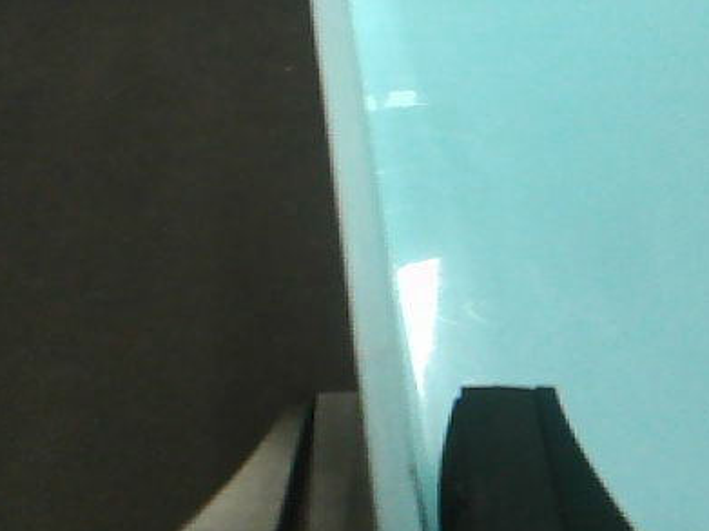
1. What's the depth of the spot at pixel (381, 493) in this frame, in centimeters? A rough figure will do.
10 cm or so.
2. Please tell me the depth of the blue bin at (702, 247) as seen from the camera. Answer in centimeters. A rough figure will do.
Roughly 20 cm.
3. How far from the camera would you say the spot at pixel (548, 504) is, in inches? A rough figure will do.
3 in or so.
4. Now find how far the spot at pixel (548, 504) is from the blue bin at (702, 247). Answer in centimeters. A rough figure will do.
They're about 14 cm apart.
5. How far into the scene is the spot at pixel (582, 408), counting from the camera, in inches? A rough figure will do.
It's about 8 in away.
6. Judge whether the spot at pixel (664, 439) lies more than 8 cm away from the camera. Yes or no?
yes
